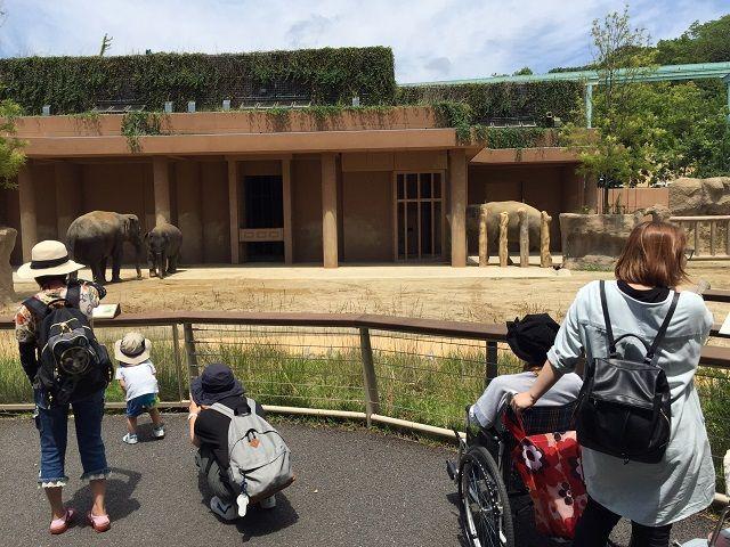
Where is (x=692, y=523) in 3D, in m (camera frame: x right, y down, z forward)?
(1.71, 1.31, 3.37)

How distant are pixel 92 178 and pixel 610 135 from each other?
56.3ft

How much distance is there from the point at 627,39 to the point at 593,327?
67.9ft

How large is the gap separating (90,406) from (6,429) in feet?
6.86

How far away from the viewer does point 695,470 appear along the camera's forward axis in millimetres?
2254

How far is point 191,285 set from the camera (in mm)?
15352

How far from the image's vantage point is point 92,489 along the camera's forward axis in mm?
3574

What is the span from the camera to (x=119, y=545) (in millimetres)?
3367

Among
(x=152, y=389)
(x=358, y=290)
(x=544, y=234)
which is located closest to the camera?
(x=152, y=389)

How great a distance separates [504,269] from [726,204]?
12249 millimetres

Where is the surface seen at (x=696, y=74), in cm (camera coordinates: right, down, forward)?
(2176, -1307, 4238)

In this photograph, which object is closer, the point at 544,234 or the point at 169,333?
the point at 169,333

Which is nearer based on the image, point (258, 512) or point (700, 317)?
point (700, 317)

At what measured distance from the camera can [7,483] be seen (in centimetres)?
412

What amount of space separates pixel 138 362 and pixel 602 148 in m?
18.1

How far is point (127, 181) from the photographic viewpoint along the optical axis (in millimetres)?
21844

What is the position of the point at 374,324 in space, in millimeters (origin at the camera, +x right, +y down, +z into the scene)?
(70, 367, 4672)

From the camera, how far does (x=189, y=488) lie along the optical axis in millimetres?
4008

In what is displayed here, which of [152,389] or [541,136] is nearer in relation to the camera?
[152,389]

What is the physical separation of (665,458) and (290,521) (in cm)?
209

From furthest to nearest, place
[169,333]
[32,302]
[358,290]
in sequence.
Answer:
[358,290], [169,333], [32,302]

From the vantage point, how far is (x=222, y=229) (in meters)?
21.9

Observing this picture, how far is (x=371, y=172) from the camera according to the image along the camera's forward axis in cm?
2084
